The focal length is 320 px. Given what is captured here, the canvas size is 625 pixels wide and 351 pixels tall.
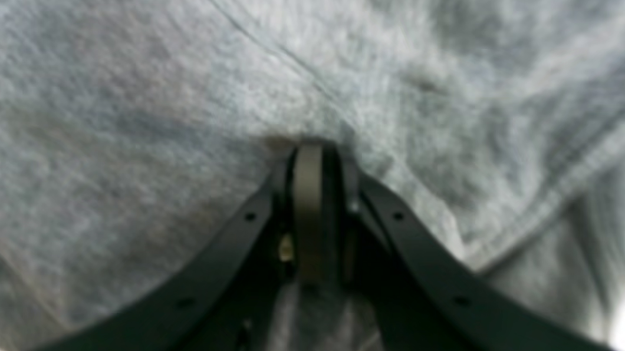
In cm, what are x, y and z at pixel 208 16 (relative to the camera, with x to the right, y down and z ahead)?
(-3.7, -5.6, 11.8)

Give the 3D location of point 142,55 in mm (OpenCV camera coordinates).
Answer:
(-61, -43, 119)

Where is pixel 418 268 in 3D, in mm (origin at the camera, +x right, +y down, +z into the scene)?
(22, 19, 65)

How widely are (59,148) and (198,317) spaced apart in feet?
0.35

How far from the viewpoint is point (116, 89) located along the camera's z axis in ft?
0.40

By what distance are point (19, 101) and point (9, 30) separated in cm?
2.6

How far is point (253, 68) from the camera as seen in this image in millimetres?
117

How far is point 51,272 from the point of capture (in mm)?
123

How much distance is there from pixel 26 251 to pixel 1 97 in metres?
0.06

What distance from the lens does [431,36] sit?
0.12 m

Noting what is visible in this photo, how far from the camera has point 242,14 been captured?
0.389 ft

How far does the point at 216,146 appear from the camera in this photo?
0.12 m

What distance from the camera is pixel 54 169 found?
0.403ft

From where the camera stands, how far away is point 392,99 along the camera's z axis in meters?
0.12

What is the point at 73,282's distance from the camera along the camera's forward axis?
123mm

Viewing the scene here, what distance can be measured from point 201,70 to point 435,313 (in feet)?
0.35

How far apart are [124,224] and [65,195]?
0.079 ft

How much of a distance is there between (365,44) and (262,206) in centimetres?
7.1
